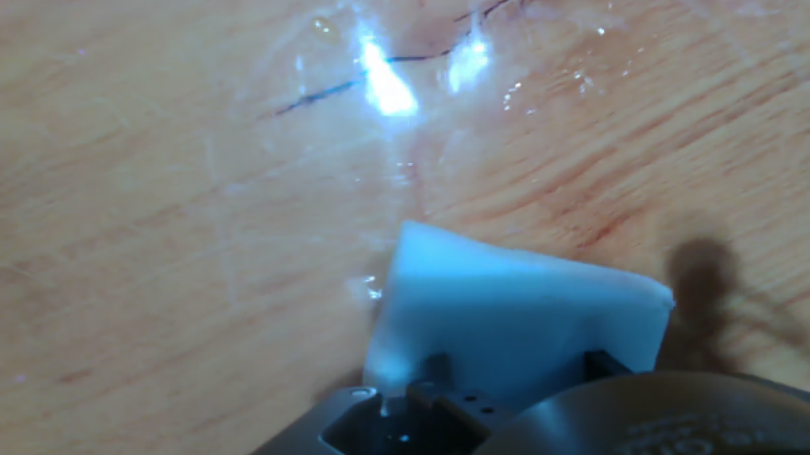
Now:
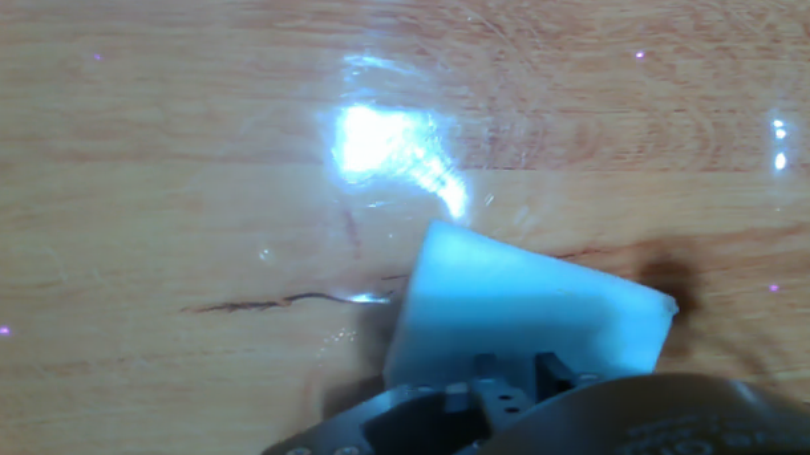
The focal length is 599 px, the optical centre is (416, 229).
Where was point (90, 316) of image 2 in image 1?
[167, 154]
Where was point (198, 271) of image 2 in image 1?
[262, 72]
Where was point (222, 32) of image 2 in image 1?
out of view
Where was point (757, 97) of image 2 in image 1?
out of view
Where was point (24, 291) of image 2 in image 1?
[88, 149]
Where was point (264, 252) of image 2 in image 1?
[324, 31]
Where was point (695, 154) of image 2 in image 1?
out of view
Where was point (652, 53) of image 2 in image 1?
out of view
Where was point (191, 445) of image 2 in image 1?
[316, 256]
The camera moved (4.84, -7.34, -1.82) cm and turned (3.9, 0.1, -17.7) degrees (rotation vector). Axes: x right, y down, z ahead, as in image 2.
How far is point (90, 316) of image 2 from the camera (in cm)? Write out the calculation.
Same point in image 1: (167, 154)
Lens distortion: small
With the camera's turn undone = (167, 154) rotated by (-3.9, -0.1, 17.7) degrees = (196, 123)
Disparity in y = 123 - 316 = -193 px
Pixels from centre = 123 - 229 = -106 px
Depth = (focal length * move down - pixels from centre * move ahead) / disparity = (599 * (-7.34) - (-106) * (-1.82)) / (-193) = (-4396.66 - 192.92) / (-193) = -4589.58 / (-193) = 23.8 cm
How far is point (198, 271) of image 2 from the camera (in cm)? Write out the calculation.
Same point in image 1: (262, 72)
Lens distortion: small
With the camera's turn undone = (262, 72) rotated by (-3.9, -0.1, 17.7) degrees = (312, 76)
Disparity in y = 76 - 271 = -195 px
Pixels from centre = 76 - 229 = -153 px
Depth = (focal length * move down - pixels from centre * move ahead) / disparity = (599 * (-7.34) - (-153) * (-1.82)) / (-195) = (-4396.66 - 278.46) / (-195) = -4675.12 / (-195) = 24.0 cm
